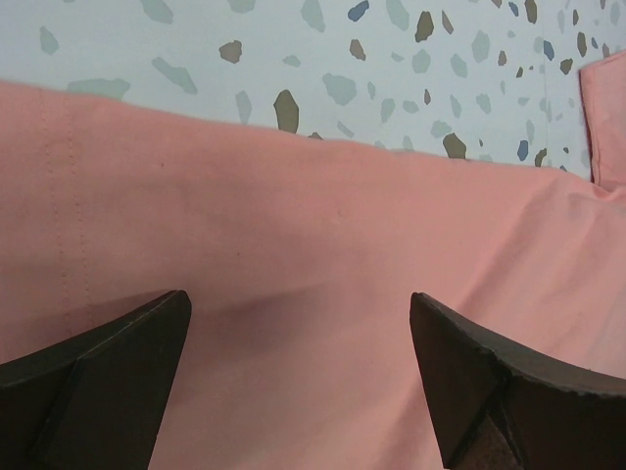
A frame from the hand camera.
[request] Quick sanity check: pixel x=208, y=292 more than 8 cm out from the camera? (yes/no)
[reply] Yes.
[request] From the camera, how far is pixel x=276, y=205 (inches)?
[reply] 6.7
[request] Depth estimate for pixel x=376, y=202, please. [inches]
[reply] 7.8
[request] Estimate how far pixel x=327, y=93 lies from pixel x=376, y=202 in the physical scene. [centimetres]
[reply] 5.9
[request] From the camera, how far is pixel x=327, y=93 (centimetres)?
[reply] 18.3
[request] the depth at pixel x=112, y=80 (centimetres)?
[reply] 13.8
